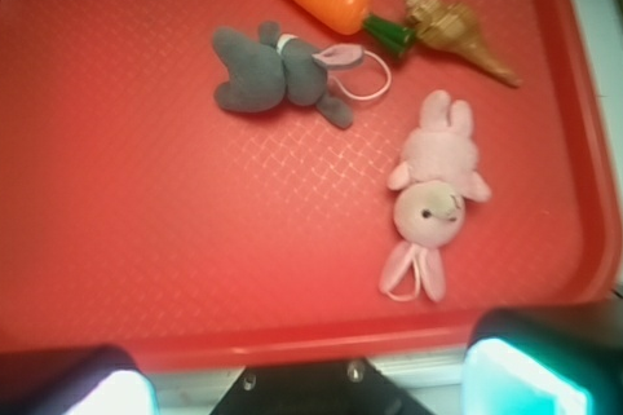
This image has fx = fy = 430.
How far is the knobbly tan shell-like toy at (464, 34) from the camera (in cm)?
22.5
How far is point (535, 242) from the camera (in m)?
0.243
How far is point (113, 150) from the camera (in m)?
0.266
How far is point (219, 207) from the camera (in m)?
0.254
